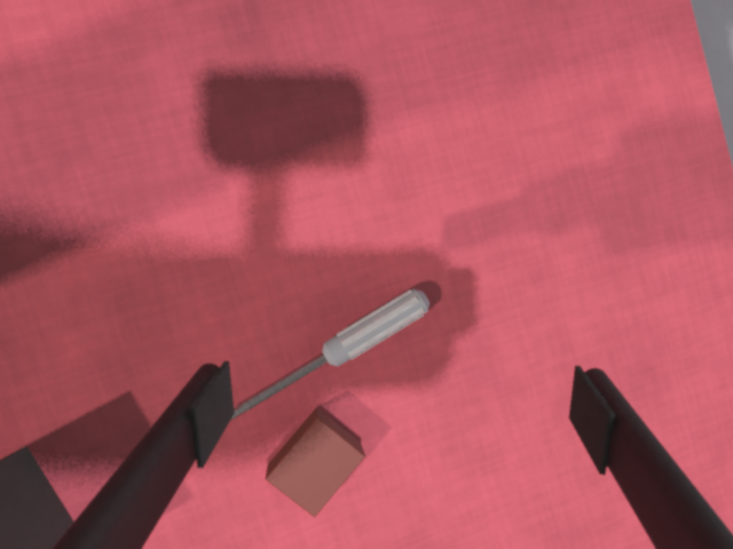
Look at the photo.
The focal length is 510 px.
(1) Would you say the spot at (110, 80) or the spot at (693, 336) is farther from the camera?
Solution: the spot at (693, 336)
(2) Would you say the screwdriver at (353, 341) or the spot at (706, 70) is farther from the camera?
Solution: the spot at (706, 70)
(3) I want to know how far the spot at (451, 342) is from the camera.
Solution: Close to 26.6 cm.
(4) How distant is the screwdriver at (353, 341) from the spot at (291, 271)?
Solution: The distance is about 4.6 cm.
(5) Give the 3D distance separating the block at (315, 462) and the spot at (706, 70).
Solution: The distance is about 30.1 cm.
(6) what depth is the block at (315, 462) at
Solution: I'd estimate 23.9 cm.
